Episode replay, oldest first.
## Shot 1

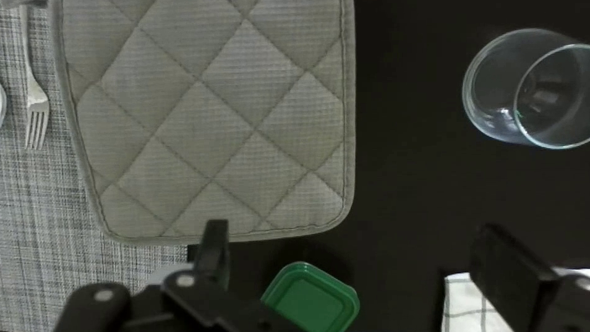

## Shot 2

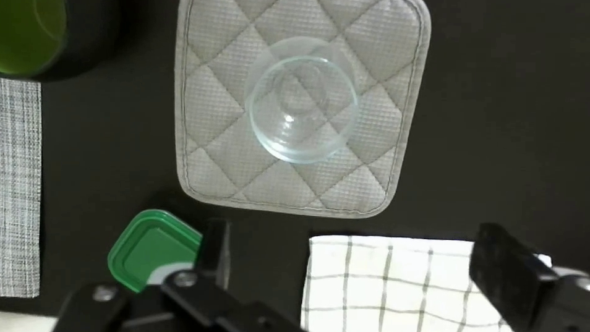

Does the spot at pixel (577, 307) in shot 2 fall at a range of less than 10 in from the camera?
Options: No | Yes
Yes
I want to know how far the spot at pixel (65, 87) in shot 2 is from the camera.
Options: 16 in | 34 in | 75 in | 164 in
16 in
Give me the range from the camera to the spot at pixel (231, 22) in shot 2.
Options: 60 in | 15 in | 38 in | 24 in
15 in
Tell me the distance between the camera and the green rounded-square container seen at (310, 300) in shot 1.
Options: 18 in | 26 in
18 in
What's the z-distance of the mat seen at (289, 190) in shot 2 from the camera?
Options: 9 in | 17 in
17 in
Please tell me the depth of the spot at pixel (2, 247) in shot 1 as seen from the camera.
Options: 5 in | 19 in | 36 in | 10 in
19 in
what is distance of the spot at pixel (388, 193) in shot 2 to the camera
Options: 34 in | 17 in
17 in
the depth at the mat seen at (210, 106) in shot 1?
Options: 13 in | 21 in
13 in
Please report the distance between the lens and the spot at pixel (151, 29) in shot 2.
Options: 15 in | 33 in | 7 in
15 in
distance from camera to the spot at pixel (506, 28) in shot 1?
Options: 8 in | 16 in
16 in
